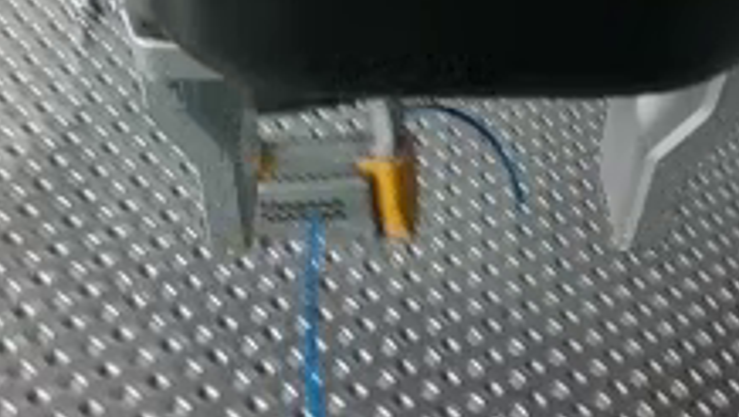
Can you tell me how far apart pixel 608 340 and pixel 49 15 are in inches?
14.27

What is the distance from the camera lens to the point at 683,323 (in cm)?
53.1

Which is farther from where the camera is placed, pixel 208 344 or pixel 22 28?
pixel 22 28

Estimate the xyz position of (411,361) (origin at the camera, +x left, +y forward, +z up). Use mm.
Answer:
(-19, 456, -67)

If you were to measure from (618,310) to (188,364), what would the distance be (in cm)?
22.4

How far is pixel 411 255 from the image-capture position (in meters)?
0.516

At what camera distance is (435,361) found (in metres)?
0.463

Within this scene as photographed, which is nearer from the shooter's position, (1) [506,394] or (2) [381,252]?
(1) [506,394]

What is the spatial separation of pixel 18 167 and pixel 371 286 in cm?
17.6

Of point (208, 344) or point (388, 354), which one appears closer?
point (208, 344)

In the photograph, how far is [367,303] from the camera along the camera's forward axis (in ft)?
1.562

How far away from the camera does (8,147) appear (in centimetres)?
49.5

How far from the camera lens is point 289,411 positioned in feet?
1.362

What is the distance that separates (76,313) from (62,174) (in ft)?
0.300

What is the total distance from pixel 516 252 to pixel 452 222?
0.121ft

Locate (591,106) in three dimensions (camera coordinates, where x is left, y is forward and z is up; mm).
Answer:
(-147, 682, 67)

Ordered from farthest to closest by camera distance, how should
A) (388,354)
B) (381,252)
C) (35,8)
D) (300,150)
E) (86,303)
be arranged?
1. (35,8)
2. (381,252)
3. (388,354)
4. (86,303)
5. (300,150)

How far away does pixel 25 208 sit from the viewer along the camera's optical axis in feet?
1.528

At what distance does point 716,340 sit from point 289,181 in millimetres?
287

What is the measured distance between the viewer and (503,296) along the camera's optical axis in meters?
0.506

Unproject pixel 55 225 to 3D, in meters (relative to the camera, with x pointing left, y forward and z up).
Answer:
(0.141, 0.462, -0.008)

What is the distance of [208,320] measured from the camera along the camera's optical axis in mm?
441

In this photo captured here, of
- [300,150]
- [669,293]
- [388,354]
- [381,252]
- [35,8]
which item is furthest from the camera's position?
[35,8]
